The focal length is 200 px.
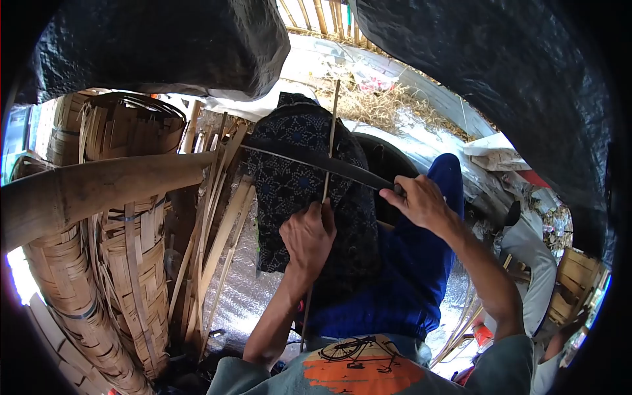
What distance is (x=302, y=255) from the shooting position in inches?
11.73

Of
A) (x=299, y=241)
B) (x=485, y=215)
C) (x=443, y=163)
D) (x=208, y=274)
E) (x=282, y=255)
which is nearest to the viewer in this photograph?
(x=299, y=241)

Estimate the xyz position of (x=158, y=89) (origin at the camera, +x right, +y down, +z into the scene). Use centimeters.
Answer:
(-68.3, -44.5, 62.4)

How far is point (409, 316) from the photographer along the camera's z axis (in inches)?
10.86

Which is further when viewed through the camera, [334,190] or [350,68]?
[350,68]

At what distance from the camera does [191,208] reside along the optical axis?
21.77 inches

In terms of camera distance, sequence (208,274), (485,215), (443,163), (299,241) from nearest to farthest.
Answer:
(299,241) < (443,163) < (208,274) < (485,215)

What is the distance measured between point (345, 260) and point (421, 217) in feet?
0.49

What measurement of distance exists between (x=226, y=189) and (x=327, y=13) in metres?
0.98

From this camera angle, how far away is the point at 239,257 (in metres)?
0.53

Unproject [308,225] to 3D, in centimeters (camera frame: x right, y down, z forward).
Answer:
(-0.5, 5.3, 29.4)

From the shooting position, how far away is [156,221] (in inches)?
17.02

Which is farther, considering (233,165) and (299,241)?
(233,165)

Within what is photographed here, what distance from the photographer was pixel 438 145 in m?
0.91

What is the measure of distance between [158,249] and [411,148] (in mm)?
1075

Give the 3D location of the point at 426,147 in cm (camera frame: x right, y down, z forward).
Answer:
(57.3, -21.2, 88.5)

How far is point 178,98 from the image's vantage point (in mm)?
1045

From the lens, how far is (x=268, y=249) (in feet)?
1.16

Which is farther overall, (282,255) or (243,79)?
(243,79)

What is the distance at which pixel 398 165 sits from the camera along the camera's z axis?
2.019ft

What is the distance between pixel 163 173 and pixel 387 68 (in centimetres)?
105.6

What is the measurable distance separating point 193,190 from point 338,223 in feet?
1.51

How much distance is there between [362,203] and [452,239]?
0.573ft
